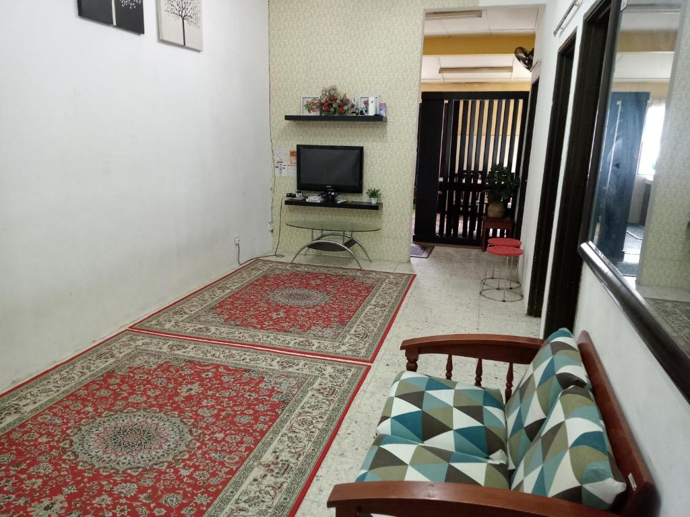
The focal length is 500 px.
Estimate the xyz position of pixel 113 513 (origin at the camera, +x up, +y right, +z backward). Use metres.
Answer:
(-0.95, -0.86, -1.84)

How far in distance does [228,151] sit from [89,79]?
181 centimetres

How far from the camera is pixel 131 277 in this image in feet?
12.1

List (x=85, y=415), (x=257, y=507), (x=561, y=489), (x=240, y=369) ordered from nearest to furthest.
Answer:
(x=561, y=489) → (x=257, y=507) → (x=85, y=415) → (x=240, y=369)

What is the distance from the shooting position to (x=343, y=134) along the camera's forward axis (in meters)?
5.61

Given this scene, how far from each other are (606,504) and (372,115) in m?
4.73

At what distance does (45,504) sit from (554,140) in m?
3.83

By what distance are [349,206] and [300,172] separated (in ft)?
2.42

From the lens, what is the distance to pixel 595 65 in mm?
2766

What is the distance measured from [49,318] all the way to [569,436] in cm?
294

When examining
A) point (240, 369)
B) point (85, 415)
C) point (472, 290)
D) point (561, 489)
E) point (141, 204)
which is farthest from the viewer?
point (472, 290)

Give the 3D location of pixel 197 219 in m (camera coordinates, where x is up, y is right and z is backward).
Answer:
(0.35, -1.33, -4.47)

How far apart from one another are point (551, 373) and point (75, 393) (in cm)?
240

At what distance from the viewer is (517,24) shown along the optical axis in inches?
253

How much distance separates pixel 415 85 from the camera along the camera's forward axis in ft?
17.3

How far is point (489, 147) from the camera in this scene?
20.9 ft

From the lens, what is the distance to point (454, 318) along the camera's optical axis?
13.0 feet

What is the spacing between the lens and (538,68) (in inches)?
205

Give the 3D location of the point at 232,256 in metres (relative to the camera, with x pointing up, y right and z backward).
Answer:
(0.02, -1.18, -5.17)

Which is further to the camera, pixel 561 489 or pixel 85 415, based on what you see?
pixel 85 415

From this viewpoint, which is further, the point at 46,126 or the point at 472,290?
the point at 472,290

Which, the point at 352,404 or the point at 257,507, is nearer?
the point at 257,507

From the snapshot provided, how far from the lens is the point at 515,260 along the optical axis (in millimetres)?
5859
